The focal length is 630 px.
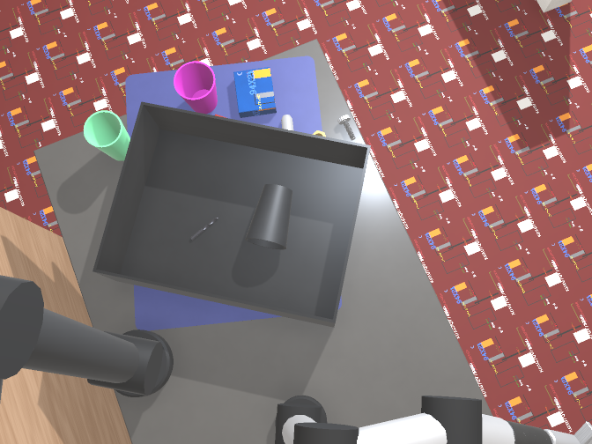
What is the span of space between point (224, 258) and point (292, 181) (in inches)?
7.42

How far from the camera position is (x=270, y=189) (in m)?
1.101

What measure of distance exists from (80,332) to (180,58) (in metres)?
1.374

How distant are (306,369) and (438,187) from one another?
909mm

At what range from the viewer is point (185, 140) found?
1194mm

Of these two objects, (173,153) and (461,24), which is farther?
(461,24)

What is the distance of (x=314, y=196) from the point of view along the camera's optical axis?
116.0 centimetres

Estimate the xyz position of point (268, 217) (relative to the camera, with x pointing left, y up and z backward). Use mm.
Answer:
(48, 8, -1083)

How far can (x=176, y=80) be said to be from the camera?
1.131 metres

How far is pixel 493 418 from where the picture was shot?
70.0 cm

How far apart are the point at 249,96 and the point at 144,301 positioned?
423 mm

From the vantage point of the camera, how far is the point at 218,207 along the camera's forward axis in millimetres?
1163

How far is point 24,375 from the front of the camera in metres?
1.190

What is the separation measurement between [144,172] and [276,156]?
0.243m

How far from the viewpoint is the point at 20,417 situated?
1.114m

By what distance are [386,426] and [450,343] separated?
47.8 centimetres

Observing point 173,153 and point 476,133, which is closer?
point 173,153

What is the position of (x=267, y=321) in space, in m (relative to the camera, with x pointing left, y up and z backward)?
(0.051, -0.176, -1.116)

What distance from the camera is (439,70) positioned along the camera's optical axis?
1.912 meters

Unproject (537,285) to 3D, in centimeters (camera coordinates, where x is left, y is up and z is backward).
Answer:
(-67.6, -17.9, -175.7)
